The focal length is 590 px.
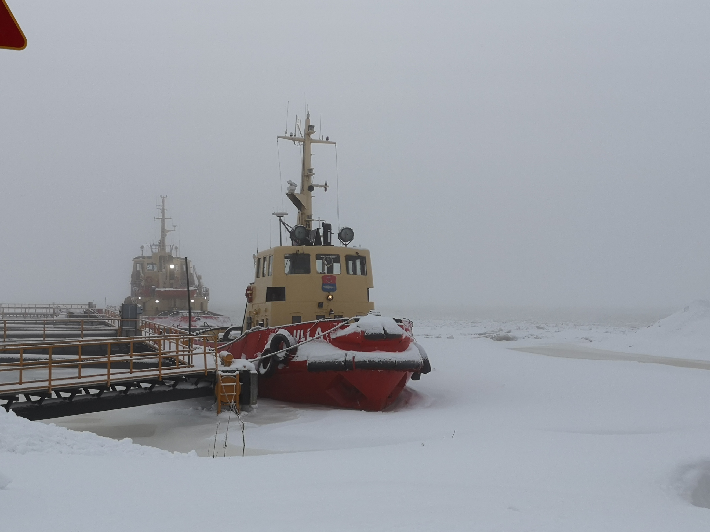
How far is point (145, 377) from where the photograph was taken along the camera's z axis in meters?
12.3

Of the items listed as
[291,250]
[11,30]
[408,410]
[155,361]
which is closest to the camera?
[11,30]

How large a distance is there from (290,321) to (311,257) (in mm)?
1769

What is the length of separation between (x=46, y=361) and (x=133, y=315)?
1885 cm

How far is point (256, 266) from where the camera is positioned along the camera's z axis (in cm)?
1745

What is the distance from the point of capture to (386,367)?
12.6 meters

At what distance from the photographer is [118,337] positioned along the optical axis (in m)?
21.3

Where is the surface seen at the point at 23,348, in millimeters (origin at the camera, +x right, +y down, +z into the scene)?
(-6237, 1557, 11177)

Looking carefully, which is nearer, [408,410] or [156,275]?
[408,410]

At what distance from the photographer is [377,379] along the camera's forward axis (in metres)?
12.8

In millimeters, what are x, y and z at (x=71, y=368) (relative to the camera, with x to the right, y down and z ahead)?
(-11790, 4247, 24692)

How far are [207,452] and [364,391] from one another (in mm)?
4323

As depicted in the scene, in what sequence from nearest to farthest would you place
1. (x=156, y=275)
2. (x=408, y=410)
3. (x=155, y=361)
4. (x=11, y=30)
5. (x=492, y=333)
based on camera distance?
(x=11, y=30)
(x=408, y=410)
(x=155, y=361)
(x=156, y=275)
(x=492, y=333)

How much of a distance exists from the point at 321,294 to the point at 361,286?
48.8 inches

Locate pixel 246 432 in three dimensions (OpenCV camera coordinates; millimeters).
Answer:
(-2036, 3139, 11122)

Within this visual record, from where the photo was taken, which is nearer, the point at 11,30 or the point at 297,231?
the point at 11,30

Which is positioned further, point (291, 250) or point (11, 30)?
point (291, 250)

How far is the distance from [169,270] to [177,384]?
99.0ft

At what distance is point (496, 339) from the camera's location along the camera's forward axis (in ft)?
133

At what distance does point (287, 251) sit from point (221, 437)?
19.6 ft

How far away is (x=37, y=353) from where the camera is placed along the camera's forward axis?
2507cm

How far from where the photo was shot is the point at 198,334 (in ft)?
53.4

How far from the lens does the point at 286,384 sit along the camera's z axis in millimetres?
14274
